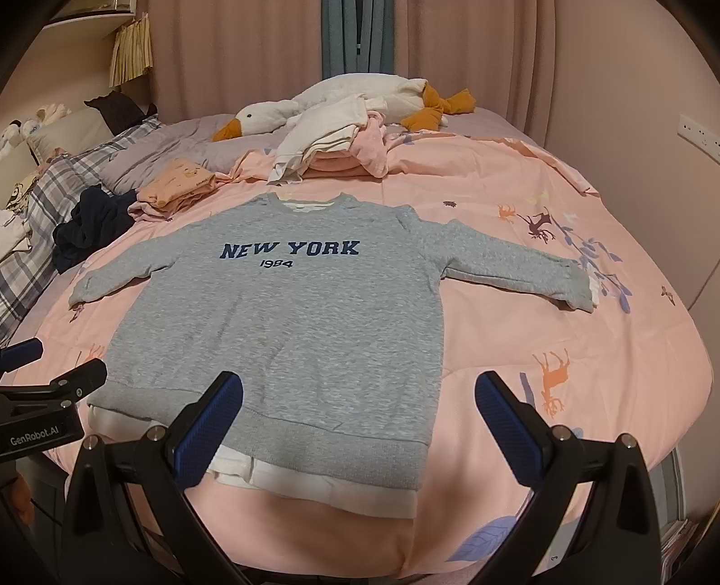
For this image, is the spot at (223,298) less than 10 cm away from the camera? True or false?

False.

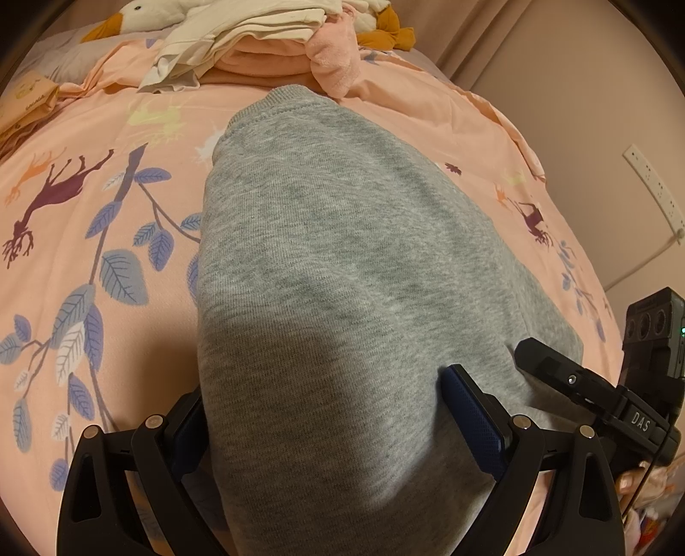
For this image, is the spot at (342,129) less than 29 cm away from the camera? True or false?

True.

